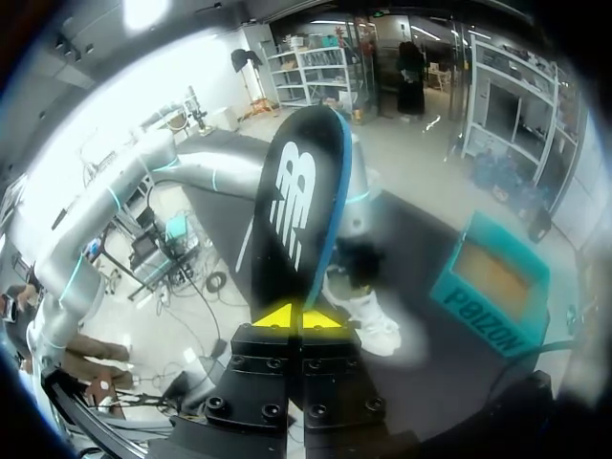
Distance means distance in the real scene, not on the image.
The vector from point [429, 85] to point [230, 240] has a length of 7251mm.
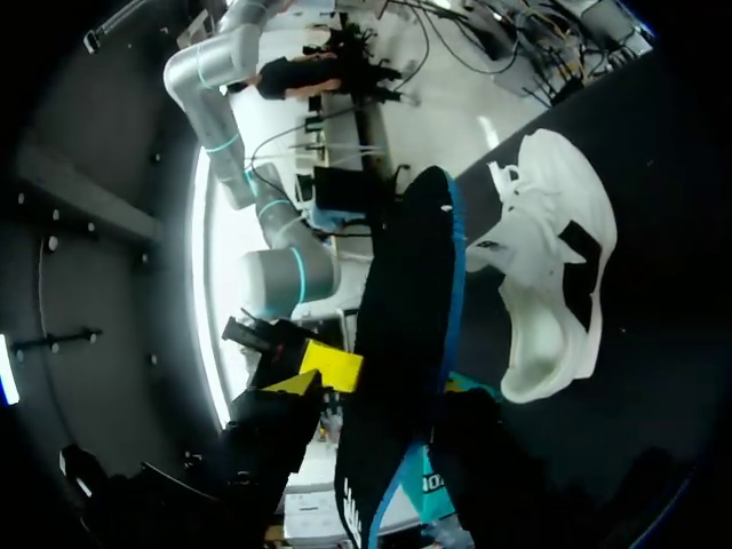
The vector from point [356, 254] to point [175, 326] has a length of 2574mm.
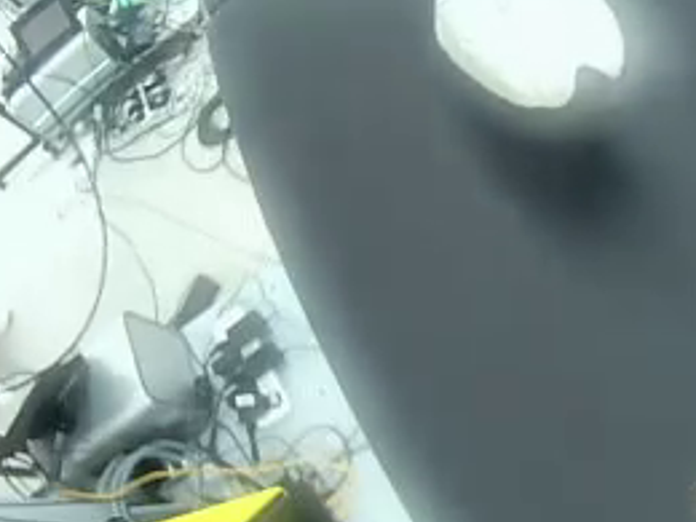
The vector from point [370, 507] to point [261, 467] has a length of 251mm.
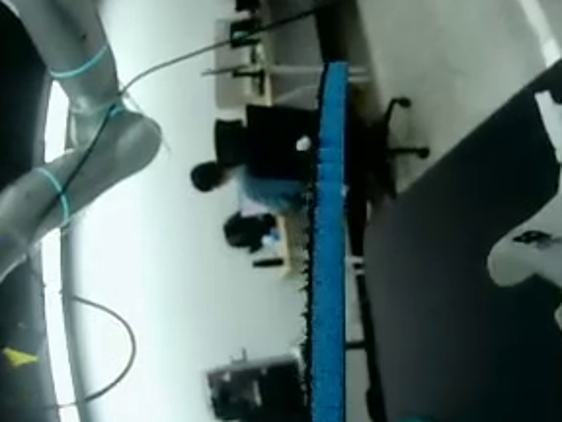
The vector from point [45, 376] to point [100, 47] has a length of 2664mm.
